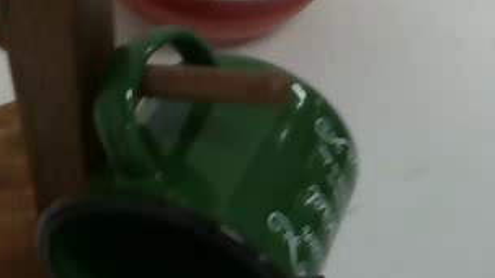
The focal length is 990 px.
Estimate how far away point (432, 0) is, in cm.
53.1
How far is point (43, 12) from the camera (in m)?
0.27
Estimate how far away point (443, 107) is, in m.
0.49
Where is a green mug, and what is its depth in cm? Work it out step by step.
Location: (216, 205)
Edges: (108, 164), (324, 261)
Apparent size = √((324 − 108)² + (261 − 164)²) = 237 px
True size ≈ 7.5 cm
Distance = focal length × true size / apparent size = 990 × 7.5 / 237 = 31.3 cm
